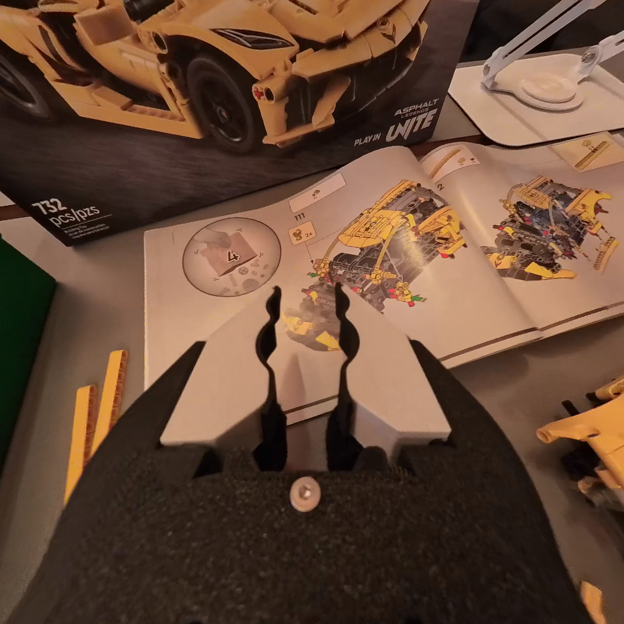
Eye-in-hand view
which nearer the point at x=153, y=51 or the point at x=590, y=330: the point at x=153, y=51
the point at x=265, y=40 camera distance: 0.173m
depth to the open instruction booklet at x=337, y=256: 0.213m
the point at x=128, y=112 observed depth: 0.175m
